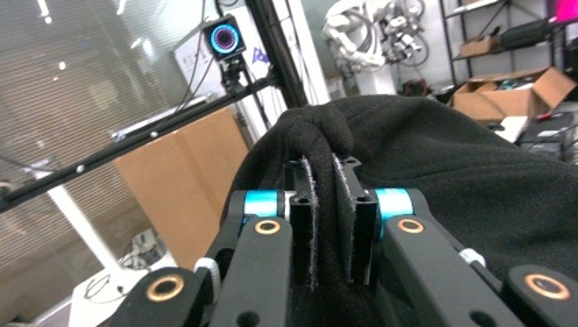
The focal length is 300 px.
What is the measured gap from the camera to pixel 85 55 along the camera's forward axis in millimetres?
2132

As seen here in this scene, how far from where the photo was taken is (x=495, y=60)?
268.4cm

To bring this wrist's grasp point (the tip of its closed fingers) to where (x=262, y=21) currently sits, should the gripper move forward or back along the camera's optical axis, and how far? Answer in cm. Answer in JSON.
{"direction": "forward", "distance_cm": 113.8}

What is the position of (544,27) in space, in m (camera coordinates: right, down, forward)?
(2.038, -1.078, 2.348)

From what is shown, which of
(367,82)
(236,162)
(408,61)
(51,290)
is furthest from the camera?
(408,61)

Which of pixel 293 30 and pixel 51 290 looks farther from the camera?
pixel 51 290

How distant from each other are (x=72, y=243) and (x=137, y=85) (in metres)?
1.304

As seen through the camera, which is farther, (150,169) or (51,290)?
(51,290)

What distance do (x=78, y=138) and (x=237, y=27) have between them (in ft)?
5.801

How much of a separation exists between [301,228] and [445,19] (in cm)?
357.9

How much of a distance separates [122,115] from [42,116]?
0.486 m

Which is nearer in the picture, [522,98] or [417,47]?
[522,98]

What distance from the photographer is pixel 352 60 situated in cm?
275.0

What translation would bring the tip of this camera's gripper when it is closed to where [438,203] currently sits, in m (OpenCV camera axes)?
(0.053, 0.010, 0.010)

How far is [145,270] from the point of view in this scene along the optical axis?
2.058 metres

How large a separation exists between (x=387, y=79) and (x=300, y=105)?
192.4 cm

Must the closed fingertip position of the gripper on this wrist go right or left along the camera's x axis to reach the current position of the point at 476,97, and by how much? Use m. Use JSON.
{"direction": "right", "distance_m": 1.417}

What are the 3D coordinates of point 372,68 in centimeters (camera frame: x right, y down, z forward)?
(77.2, -86.7, 271.6)

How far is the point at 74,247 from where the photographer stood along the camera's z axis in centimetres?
223.9

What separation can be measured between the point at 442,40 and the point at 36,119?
3570mm

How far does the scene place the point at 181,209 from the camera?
5.783 ft

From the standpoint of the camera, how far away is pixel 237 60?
1201mm

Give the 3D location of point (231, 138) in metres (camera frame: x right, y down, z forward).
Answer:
(-0.360, -0.155, 1.855)

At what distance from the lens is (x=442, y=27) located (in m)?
2.967

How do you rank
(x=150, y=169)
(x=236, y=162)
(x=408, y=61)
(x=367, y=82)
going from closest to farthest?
(x=150, y=169)
(x=236, y=162)
(x=367, y=82)
(x=408, y=61)

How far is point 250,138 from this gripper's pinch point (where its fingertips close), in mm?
1890

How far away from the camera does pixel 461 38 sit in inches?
119.97
